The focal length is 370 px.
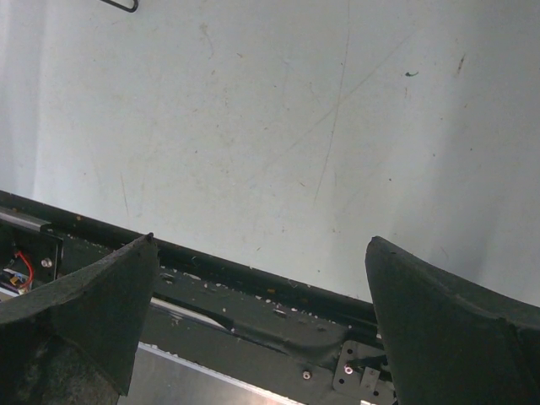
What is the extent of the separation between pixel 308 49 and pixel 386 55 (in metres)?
0.083

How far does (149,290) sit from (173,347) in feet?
1.290

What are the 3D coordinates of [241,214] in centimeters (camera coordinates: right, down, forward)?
(-3.4, 1.5, 44.2)

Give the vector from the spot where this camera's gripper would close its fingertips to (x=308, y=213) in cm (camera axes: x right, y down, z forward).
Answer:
(4.8, -0.5, 27.1)

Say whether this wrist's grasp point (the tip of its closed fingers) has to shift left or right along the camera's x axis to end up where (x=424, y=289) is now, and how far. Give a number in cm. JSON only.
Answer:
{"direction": "right", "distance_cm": 4.4}

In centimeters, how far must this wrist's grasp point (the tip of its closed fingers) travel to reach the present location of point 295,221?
27.9

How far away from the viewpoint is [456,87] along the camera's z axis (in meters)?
0.364

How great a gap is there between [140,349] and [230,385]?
13.8 cm

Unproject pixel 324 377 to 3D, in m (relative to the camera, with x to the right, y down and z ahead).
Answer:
(0.065, 0.210, 0.435)

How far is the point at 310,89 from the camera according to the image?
401 mm

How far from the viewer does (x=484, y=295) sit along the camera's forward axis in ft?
0.290

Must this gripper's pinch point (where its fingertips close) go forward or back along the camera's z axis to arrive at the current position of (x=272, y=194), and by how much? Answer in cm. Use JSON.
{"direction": "forward", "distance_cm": 27.9}

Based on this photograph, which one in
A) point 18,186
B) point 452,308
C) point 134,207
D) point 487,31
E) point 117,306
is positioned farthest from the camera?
point 18,186

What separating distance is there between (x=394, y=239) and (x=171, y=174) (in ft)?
0.912

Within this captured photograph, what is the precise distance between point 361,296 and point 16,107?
535 mm

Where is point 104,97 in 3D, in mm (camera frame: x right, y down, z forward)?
(-217, -137, 470)

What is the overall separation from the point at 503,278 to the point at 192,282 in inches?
13.96

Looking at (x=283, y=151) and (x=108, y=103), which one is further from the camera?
(x=108, y=103)

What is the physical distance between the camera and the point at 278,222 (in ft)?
1.415

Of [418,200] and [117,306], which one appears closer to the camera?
[117,306]

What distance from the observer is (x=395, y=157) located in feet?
1.273

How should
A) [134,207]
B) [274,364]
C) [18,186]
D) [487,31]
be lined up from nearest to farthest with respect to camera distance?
[487,31]
[274,364]
[134,207]
[18,186]

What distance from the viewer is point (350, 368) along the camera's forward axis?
42.5cm

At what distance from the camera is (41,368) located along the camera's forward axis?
0.071m

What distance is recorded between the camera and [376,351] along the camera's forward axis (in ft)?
1.347

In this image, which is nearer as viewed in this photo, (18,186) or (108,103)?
(108,103)

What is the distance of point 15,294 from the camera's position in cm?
55.5
